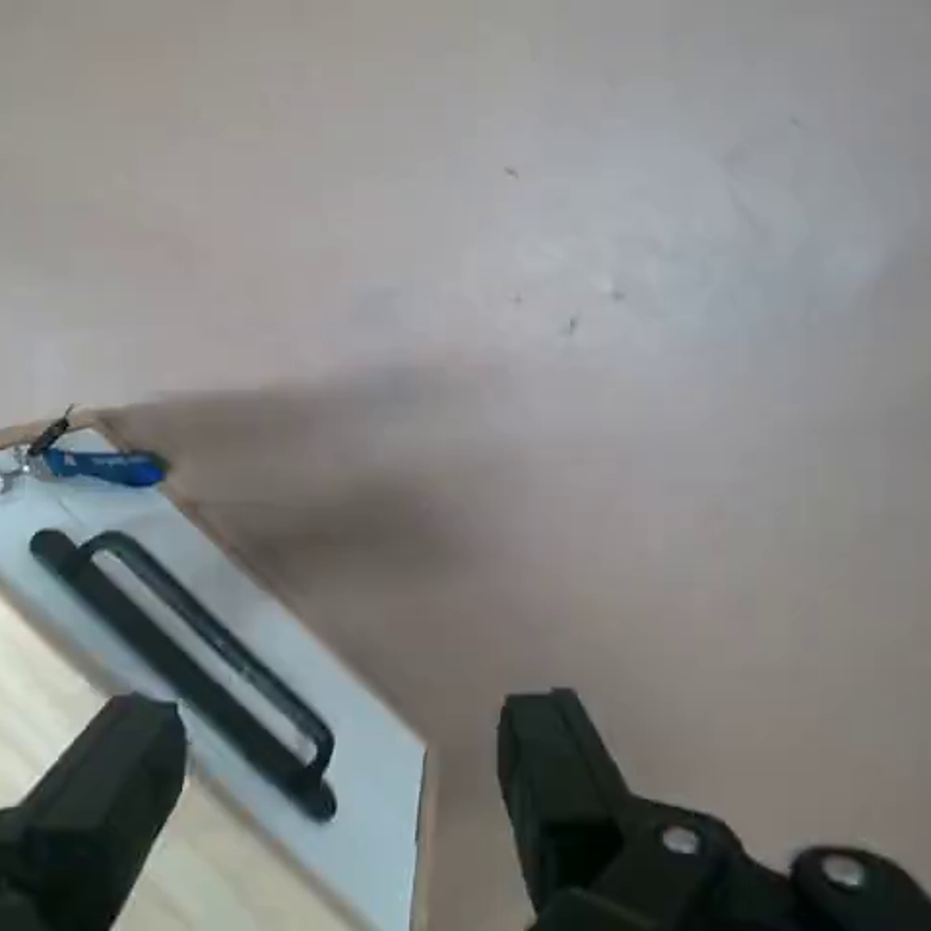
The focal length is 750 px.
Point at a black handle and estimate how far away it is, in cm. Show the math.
Pixel: (295, 776)
Edge pixels: (81, 545), (322, 775)
Span in pixels = √((322 - 81)² + (775 - 545)²) = 333 px
Physical span ≈ 16.6 cm
Depth = focal length × physical span / span in pixels = 750 × 16.6 / 333 = 37.4 cm
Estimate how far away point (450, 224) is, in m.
0.470
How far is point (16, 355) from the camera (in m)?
0.514
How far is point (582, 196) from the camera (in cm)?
45.9
